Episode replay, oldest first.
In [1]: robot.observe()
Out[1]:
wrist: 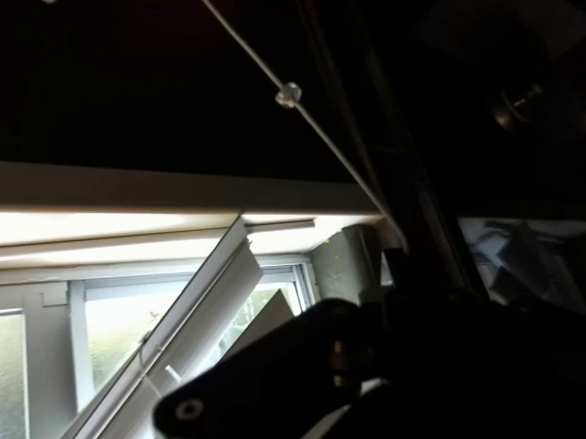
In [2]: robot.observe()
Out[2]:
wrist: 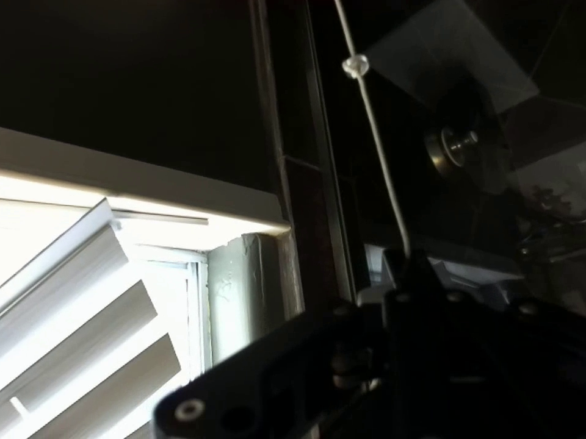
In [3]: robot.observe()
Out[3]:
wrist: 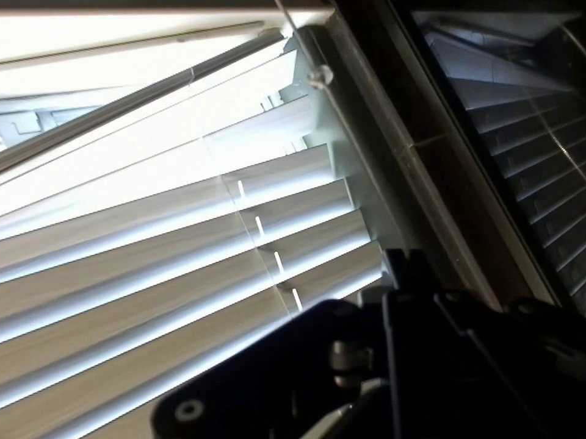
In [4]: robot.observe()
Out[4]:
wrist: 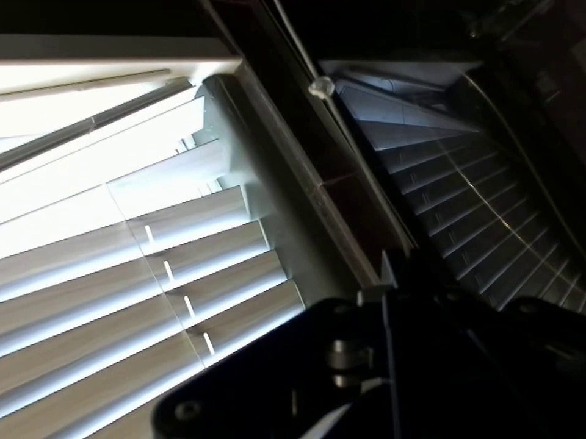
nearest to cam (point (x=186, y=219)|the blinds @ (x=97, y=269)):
The blinds @ (x=97, y=269)
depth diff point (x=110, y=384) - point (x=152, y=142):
-16.0 centimeters
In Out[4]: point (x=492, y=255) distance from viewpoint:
84.8 centimeters
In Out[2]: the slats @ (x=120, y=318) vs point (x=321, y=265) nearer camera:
The slats @ (x=120, y=318)
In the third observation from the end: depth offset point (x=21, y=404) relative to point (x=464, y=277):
-60.6 centimeters
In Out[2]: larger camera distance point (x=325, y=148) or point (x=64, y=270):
Point (x=325, y=148)
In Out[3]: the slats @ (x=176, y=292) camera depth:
42.2 centimeters
